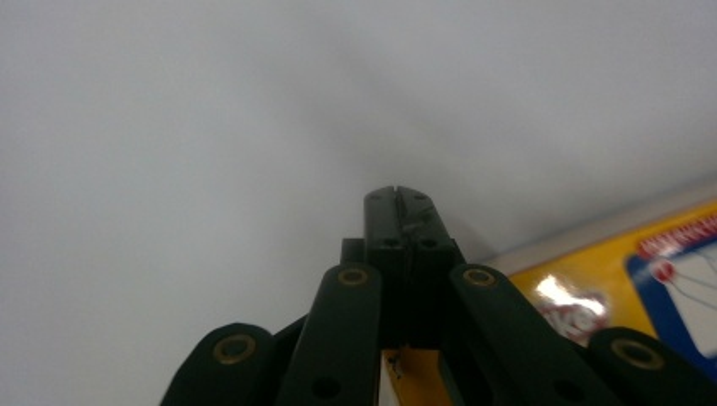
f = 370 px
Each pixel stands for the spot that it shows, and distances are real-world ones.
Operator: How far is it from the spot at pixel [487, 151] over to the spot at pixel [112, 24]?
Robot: Around 176 millimetres, point to point.
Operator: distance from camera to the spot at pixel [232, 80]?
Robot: Close to 160 millimetres.
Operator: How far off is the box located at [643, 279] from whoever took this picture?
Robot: It's roughly 130 millimetres from the lens.
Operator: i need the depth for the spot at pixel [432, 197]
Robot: Its depth is about 153 millimetres.
